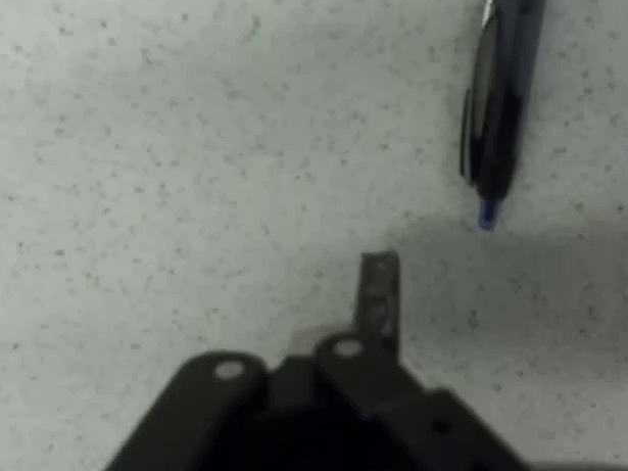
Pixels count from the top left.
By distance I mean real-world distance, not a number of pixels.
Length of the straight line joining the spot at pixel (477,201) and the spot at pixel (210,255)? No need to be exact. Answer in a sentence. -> The estimated distance from the spot at pixel (210,255) to the spot at pixel (477,201) is 78 millimeters.
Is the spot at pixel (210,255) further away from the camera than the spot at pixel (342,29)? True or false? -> true
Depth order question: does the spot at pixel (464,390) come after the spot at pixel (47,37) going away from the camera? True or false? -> true
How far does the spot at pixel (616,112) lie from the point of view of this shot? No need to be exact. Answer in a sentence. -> From the viewpoint of this photo, the spot at pixel (616,112) is 181 millimeters away.
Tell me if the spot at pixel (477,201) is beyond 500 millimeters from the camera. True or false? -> false
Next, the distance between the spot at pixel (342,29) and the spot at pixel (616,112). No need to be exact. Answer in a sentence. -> The vector from the spot at pixel (342,29) to the spot at pixel (616,112) has a length of 72 millimeters.
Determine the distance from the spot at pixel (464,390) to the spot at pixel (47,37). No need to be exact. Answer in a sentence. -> The real-world distance between the spot at pixel (464,390) and the spot at pixel (47,37) is approximately 157 millimeters.
